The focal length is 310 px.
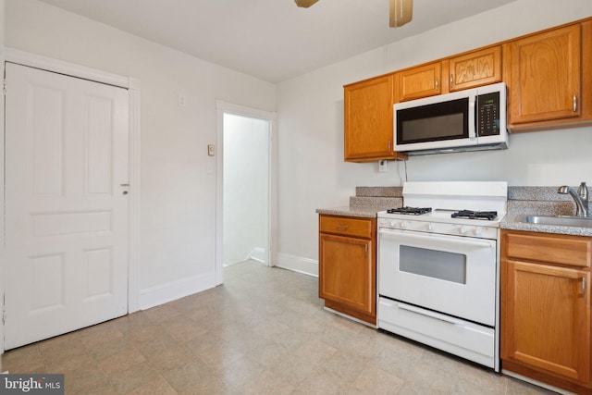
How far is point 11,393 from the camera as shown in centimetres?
164

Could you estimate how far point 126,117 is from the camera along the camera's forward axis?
268 cm

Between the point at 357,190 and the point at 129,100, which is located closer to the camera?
the point at 129,100

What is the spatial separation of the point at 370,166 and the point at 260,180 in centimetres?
161

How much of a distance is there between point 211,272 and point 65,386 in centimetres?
164

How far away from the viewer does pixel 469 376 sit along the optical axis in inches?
74.0

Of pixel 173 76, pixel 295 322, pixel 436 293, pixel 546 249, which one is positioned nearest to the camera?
pixel 546 249

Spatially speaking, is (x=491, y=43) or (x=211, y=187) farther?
(x=211, y=187)

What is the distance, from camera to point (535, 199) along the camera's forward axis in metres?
2.22

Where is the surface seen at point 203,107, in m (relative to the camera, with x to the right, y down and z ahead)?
(-0.98, -0.95, 3.25)

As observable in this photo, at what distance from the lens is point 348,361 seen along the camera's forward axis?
6.65 ft

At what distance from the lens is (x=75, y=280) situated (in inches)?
95.8

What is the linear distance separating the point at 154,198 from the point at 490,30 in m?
3.18

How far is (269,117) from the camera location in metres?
3.95

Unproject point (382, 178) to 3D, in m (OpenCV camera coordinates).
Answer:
(0.86, -0.19, 3.05)

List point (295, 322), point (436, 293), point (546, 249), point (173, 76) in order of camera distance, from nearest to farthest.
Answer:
point (546, 249), point (436, 293), point (295, 322), point (173, 76)

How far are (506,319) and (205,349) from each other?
6.39ft

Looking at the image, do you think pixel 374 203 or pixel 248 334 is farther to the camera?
pixel 374 203

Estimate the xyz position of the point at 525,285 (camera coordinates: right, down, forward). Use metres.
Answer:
(1.32, 0.51, 1.77)

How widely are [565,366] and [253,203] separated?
3466 millimetres

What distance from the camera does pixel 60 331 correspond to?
2.36 meters

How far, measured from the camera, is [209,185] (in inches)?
131

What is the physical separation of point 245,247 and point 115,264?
2044 mm
